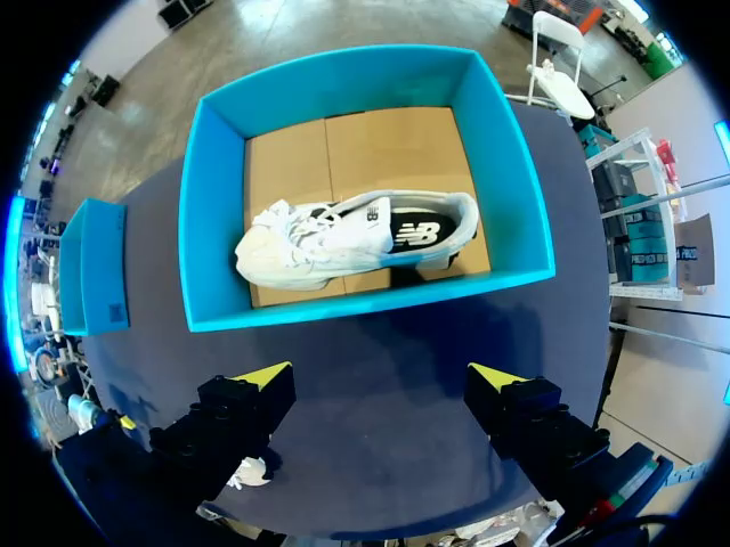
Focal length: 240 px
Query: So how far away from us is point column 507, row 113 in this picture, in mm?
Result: Estimated at 193 mm.
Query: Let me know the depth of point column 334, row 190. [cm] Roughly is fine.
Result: Looks like 32 cm.
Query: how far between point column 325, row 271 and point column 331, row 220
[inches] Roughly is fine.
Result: 2 in
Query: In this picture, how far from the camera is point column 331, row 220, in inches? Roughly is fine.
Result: It's 9 in away.
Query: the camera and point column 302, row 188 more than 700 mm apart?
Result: Nope
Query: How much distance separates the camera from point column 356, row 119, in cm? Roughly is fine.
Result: It's 32 cm away.
